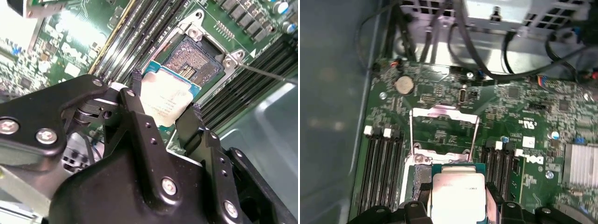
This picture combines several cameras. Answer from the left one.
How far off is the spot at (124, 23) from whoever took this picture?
about 16.1 cm
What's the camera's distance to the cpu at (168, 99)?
about 14.5 cm
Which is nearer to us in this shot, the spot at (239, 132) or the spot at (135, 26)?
the spot at (135, 26)
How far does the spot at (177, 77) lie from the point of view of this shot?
about 14.0 cm
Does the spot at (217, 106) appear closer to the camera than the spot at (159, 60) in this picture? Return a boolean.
false
